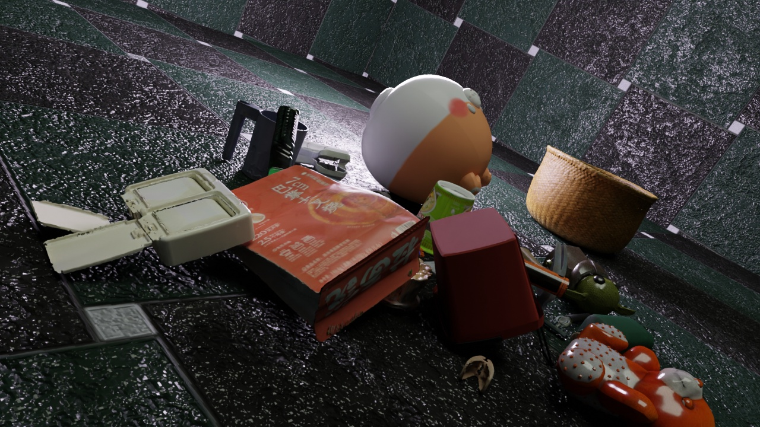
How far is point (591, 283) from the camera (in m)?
0.916
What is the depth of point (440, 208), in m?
0.866
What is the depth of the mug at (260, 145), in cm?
89.9
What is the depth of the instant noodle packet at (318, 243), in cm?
60.5
